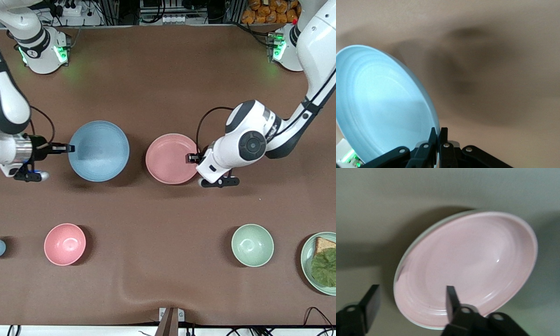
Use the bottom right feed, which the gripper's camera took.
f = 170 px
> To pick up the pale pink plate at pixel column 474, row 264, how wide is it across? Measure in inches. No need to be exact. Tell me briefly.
8 inches, roughly.
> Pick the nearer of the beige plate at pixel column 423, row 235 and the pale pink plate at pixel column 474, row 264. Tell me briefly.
The beige plate is closer to the camera.
